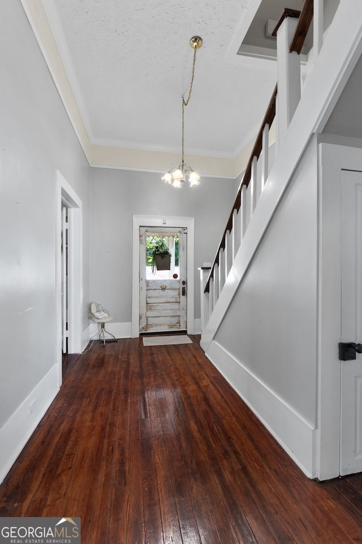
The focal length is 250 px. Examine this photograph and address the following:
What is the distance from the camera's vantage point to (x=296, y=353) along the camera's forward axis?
1666 mm

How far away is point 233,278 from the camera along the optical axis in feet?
8.84

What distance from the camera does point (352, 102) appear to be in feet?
4.23

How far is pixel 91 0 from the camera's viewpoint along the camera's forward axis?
2113mm

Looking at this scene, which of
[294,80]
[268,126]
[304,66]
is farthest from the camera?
[304,66]

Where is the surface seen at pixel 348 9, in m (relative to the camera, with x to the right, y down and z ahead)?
(0.79, -1.23, 1.17)

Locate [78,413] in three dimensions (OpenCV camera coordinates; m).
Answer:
(-0.89, 1.24, 2.18)

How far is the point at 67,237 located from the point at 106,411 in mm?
2478

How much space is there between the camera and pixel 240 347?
2588mm

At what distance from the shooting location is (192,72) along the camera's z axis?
2898 millimetres

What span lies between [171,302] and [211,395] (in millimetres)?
2487

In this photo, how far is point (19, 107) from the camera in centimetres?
171

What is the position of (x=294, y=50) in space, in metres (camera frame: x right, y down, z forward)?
(0.78, -1.52, 1.72)

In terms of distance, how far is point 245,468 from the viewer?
1588 millimetres

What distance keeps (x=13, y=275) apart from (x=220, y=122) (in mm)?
3702

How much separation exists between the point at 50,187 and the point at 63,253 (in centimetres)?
139

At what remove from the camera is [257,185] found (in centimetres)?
254

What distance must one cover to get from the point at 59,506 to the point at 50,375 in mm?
1221

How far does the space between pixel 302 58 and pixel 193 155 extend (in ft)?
7.86

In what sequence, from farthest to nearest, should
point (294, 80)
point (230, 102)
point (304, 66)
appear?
point (230, 102) > point (304, 66) > point (294, 80)

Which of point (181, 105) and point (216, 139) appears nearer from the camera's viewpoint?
point (181, 105)

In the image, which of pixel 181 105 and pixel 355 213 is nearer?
pixel 355 213
